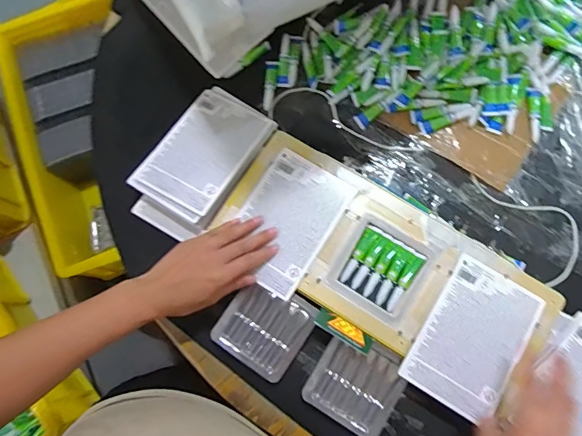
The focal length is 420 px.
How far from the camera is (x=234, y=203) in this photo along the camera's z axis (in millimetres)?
557

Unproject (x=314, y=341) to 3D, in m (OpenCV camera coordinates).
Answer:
(0.031, 0.162, 0.548)

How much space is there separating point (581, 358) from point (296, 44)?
57.5 centimetres

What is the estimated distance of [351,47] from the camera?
612 mm

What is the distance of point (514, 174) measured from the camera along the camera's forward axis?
56.1 centimetres

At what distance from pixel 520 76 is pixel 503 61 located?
1.23 inches

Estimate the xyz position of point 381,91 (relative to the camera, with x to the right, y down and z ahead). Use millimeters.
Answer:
(130, -182, 592)

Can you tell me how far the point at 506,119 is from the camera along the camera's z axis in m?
0.56

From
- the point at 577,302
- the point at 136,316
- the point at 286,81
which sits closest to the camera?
the point at 136,316

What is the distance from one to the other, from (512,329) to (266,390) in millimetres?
315

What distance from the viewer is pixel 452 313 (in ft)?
1.62

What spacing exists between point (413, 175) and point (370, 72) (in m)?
0.16

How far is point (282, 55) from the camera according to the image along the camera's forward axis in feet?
2.05

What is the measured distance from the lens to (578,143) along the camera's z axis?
56.5cm

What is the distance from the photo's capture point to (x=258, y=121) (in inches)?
23.73

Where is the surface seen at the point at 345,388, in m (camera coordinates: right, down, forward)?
(0.068, 0.210, 0.514)

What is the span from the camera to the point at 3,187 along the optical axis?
771 mm

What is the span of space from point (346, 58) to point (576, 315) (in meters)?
0.47

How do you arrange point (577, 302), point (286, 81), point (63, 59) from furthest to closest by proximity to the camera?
point (63, 59), point (286, 81), point (577, 302)

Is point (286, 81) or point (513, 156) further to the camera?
point (286, 81)

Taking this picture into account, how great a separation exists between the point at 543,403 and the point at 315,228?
0.31 m

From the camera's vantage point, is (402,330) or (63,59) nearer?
(402,330)

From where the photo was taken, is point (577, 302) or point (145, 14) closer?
point (577, 302)
